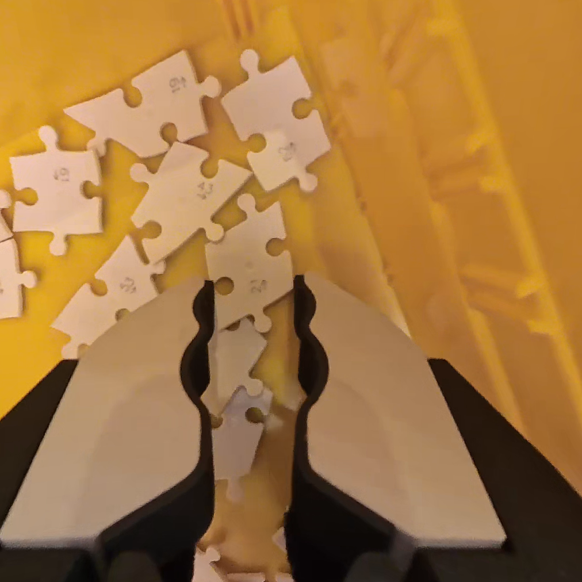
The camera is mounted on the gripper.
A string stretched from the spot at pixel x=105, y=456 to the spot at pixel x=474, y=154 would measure 7.4 centimetres.
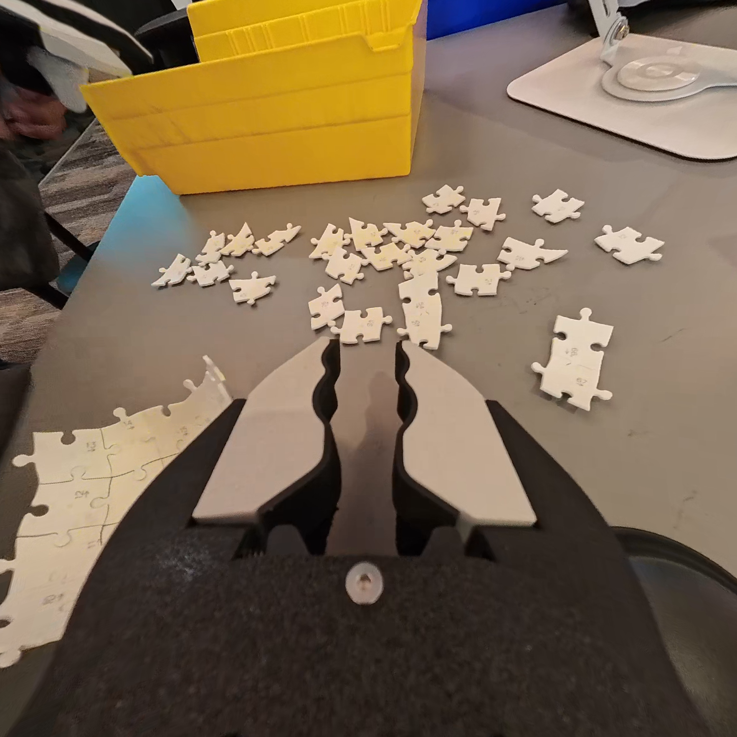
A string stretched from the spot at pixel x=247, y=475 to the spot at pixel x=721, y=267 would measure 28.1 centimetres.
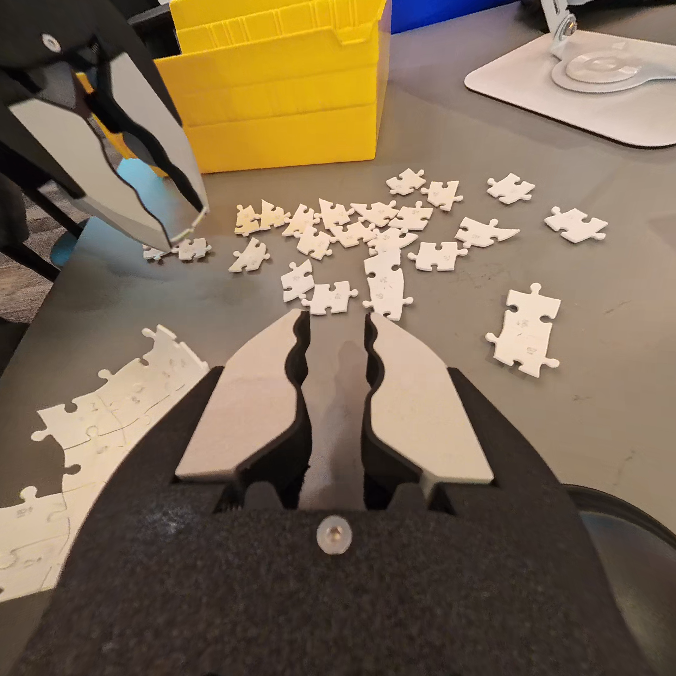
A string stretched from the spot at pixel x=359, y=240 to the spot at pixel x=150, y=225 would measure 15.0 centimetres.
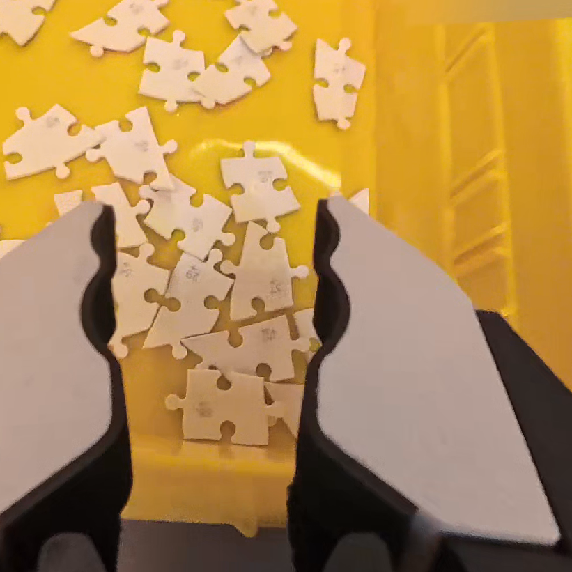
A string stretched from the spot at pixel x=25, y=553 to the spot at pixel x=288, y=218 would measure 17.9 centimetres.
